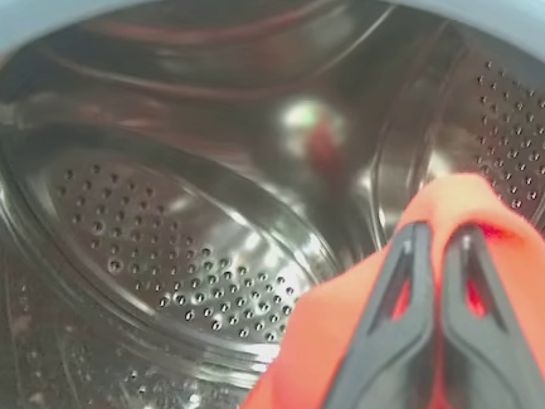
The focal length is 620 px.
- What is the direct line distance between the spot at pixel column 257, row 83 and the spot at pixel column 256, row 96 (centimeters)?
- 1.2 centimeters.
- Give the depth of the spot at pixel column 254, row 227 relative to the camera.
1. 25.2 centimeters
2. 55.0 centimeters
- 2
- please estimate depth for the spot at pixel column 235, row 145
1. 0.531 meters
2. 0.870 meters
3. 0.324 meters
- 1
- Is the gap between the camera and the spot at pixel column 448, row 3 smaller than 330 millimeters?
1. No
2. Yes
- 2
